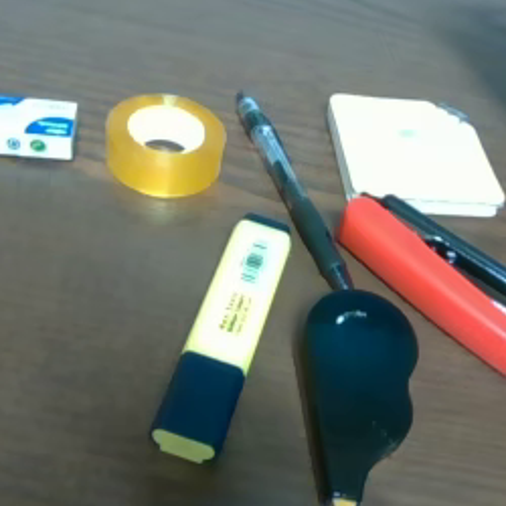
Q: If your gaze crosses the photo side to side and lands on the black pen at (312, 229) earlier than the yellow highlighter at (191, 424), which edge is it heading toward, left or right?
A: left
Q: To make the yellow highlighter at (191, 424) bump the black pen at (312, 229) by a sideways shove, should the shove go leftward or rightward, as the camera sees it?
A: rightward
Q: Sorting the white eraser at (3, 126) and the yellow highlighter at (191, 424) by pixel row counted from the top, smallest first, which ends up first in the list: the yellow highlighter at (191, 424) or the white eraser at (3, 126)?
A: the white eraser
Q: Which half of the frame is the better place to drop a tool that must not touch the glossy amber tape roll at (164, 130), right or left?
A: right
Q: Is pulling the glossy amber tape roll at (164, 130) to the left in the photo a way to move it away from the white eraser at (3, 126)?
A: no
